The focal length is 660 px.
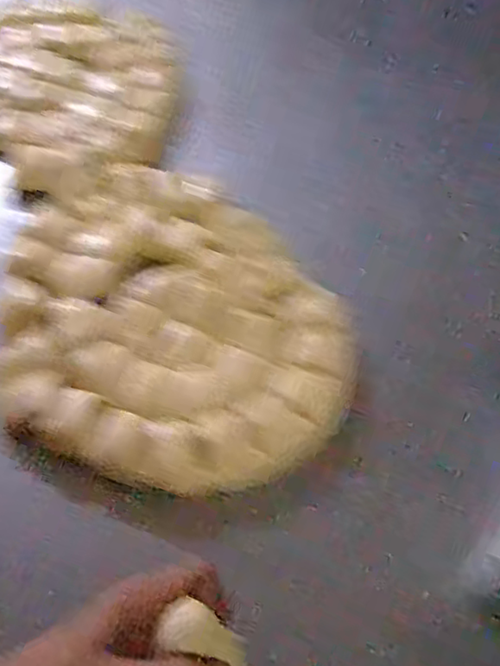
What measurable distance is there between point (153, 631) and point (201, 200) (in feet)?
1.242

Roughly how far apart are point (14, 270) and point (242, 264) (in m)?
0.190

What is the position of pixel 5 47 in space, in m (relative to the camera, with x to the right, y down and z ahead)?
(-0.267, -0.311, 0.695)

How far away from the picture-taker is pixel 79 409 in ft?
1.534

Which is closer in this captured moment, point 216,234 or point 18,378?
point 18,378

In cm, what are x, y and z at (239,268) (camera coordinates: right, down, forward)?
(-1.0, -5.3, 54.8)

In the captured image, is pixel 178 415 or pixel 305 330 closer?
pixel 178 415

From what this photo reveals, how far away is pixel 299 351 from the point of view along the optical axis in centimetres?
51.2

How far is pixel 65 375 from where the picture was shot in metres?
0.490

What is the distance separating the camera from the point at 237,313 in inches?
20.72

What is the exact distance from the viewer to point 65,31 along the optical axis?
705 millimetres

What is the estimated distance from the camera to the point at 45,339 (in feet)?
1.650

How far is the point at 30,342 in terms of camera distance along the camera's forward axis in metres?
0.502

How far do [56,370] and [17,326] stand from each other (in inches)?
2.06

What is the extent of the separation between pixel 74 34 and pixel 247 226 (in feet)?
1.085

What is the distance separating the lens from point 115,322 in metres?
0.515

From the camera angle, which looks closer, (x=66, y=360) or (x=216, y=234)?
(x=66, y=360)

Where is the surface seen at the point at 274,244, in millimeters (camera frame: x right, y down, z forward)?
(19, -76, 574)

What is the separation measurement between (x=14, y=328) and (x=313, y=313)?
237mm

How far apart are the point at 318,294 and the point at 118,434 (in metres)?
0.197

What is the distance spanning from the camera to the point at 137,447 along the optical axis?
0.456m
